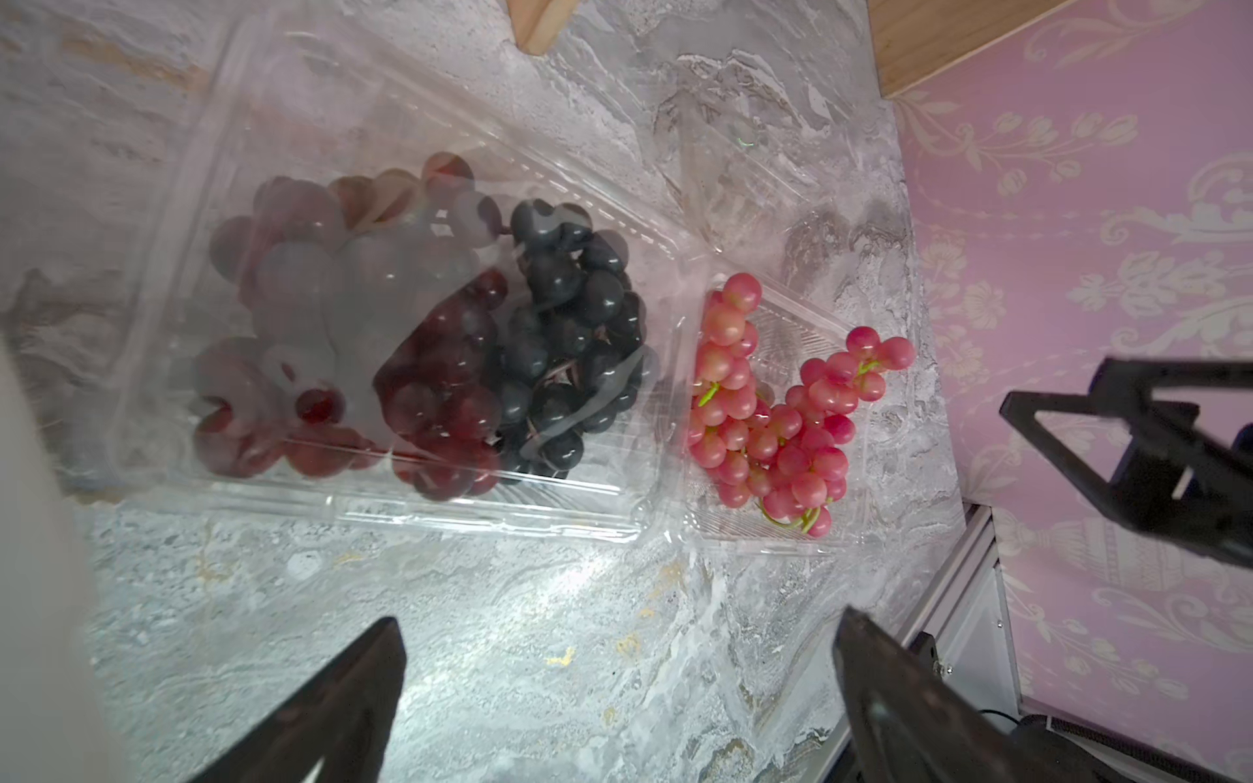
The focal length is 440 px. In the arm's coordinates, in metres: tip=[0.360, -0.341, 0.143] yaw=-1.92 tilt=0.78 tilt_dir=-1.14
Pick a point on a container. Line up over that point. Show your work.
Container: pixel (324, 107)
Spot straight below the gripper: (460, 517)
Error right in the picture: about -0.055 m
Error up in the picture: about 0.158 m
Picture right, in the arm's axes = (cos(yaw), sin(yaw)) = (cos(-1.92), sin(-1.92)) = (-0.342, -0.940)
Picture up, in the arm's axes = (-sin(yaw), cos(yaw)) = (0.940, -0.342)
Move = error right * picture right + error up * picture up = -0.055 * (-0.342, -0.940) + 0.158 * (0.940, -0.342) = (0.167, -0.002) m
New position = tip + move = (0.360, -0.341) + (0.167, -0.002) = (0.527, -0.343) m
Distance to move = sqrt(0.167^2 + (-0.002)^2) = 0.167 m
Lined up already (within 0.02 m)? 0.167 >= 0.02, so no
